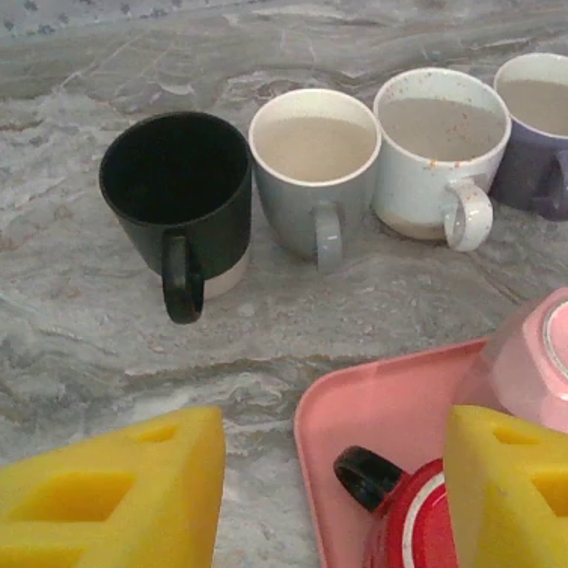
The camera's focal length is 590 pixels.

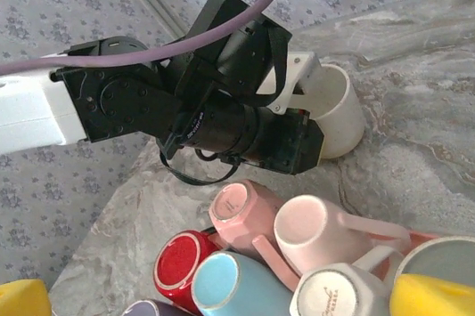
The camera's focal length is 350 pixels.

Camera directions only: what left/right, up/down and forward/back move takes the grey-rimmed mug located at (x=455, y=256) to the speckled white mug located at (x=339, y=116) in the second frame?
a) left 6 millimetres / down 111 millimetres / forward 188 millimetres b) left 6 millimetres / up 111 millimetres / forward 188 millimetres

b

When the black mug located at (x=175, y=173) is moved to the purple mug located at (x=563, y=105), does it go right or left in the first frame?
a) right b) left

a

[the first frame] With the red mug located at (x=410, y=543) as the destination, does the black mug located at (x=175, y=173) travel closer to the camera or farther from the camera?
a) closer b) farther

a

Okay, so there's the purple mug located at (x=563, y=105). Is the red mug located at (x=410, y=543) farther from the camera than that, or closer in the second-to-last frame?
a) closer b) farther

a

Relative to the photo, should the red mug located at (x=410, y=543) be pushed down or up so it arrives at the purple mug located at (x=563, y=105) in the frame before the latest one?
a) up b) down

a

